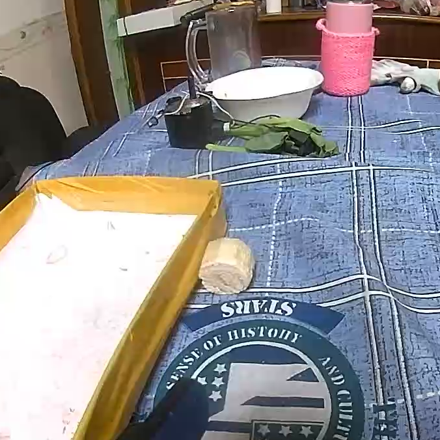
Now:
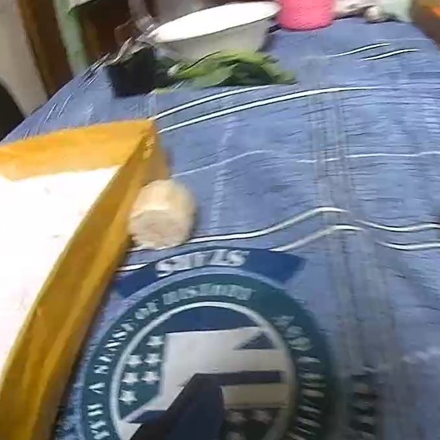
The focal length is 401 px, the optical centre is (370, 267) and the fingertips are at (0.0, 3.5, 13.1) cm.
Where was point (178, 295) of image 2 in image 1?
[239, 334]
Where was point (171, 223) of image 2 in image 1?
[236, 276]
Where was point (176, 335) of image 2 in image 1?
[238, 365]
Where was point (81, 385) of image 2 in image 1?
[153, 397]
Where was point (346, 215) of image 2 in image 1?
[378, 283]
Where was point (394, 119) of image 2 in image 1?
[421, 198]
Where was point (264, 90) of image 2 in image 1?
[311, 161]
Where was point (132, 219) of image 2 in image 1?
[202, 268]
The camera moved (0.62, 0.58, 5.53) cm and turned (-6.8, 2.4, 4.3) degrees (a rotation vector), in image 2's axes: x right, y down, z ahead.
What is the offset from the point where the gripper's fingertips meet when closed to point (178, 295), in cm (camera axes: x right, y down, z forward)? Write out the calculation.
In image 1: (239, 334)
Lens distortion: too large to triangulate
Depth by eye ≈ 18.1 cm
Right of the camera ≈ -9.5 cm
Down from the camera ≈ 1.4 cm
Offset = (right, down, depth) - fingertips = (-9.5, 1.4, 18.1) - (0.0, 3.5, 13.1) = (-9.5, -2.1, 5.0) cm
Between the fingers? no
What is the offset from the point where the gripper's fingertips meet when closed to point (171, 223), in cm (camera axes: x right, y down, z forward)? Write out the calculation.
In image 1: (236, 276)
Lens distortion: too large to triangulate
Depth by eye ≈ 19.0 cm
Right of the camera ≈ -10.4 cm
Down from the camera ≈ -2.3 cm
Offset = (right, down, depth) - fingertips = (-10.4, -2.3, 19.0) - (0.0, 3.5, 13.1) = (-10.4, -5.8, 5.9) cm
Between the fingers? no
